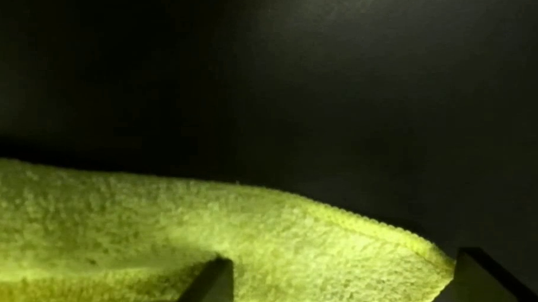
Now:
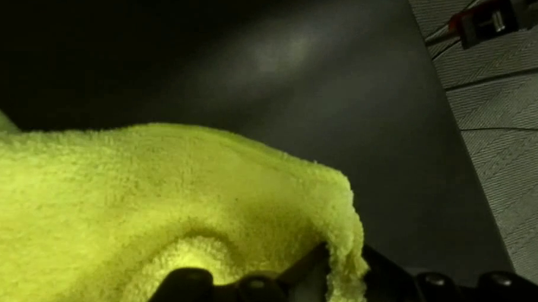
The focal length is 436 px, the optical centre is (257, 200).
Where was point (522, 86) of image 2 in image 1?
out of view
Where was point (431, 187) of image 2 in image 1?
[501, 181]
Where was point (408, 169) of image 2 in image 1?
[472, 150]
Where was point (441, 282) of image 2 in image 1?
on the gripper
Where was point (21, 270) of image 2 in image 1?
out of view
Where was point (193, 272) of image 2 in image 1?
moved
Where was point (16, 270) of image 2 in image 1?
out of view
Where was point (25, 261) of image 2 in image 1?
out of view
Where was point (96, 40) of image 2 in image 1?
out of view
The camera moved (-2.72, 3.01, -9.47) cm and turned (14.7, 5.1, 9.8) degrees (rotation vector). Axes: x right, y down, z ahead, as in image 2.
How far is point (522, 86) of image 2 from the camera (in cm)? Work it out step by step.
Match in image 1: out of view, so can't triangulate
Estimated depth ≈ 123.1 cm
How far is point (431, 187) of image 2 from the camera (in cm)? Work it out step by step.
Match in image 1: (501, 181)
Lens distortion: small
Corrected for the turn = (501, 181) rotated by (-14.7, -5.1, -9.8) degrees = (457, 255)
Shift in y = 255 - 187 = 68 px
Pixels from centre = 255 - 200 = 55 px
Depth = (focal length * move down - pixels from centre * move ahead) / shift = (436 * 3.01 - 55 * (-9.47)) / 68 = (1312.36 - (-520.85)) / 68 = 1833.21 / 68 = 27.0 cm
